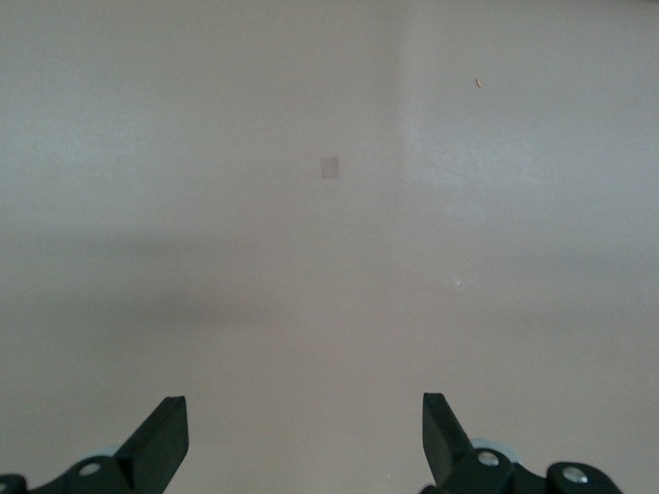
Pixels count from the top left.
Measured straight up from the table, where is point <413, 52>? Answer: About 0.0 centimeters.
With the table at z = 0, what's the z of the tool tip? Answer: About 39.9 centimeters.
